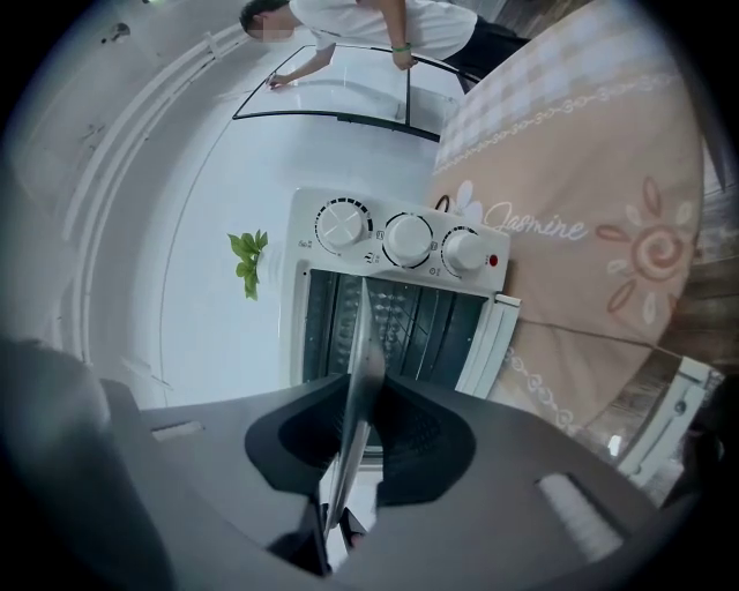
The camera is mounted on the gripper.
Which is at a greater distance from the camera, the point at x=263, y=210 or the point at x=500, y=331?
Answer:
The farther one is the point at x=263, y=210.
Which is at a greater distance from the camera, the point at x=506, y=283 or the point at x=231, y=343?
Answer:
The farther one is the point at x=231, y=343.
Which is at a greater distance from the camera, the point at x=468, y=156 or the point at x=249, y=197?
Answer:
The farther one is the point at x=249, y=197.
